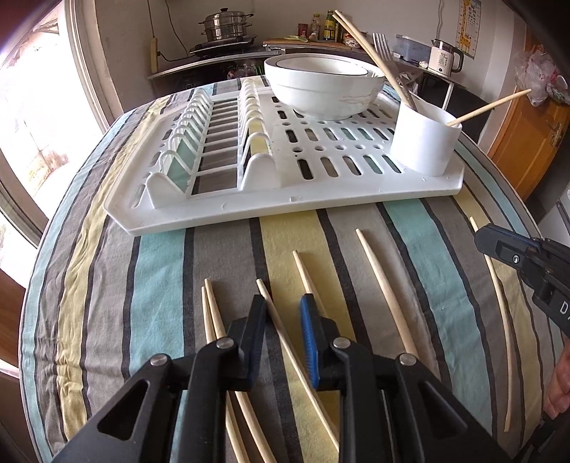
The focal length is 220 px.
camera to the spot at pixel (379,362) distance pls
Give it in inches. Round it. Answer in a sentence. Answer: The estimated depth of the spot at pixel (379,362) from the camera is 3in.
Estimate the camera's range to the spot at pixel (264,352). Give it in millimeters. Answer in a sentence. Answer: The distance from the camera to the spot at pixel (264,352) is 113mm.
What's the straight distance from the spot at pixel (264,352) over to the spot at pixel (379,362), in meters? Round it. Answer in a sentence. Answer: The spot at pixel (264,352) and the spot at pixel (379,362) are 0.07m apart.
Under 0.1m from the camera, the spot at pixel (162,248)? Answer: No.
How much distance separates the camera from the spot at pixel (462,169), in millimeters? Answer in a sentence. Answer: The camera is separated from the spot at pixel (462,169) by 172mm.
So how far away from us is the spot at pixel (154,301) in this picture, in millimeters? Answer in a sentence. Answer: Relative to the camera, the spot at pixel (154,301) sits at a depth of 129mm.
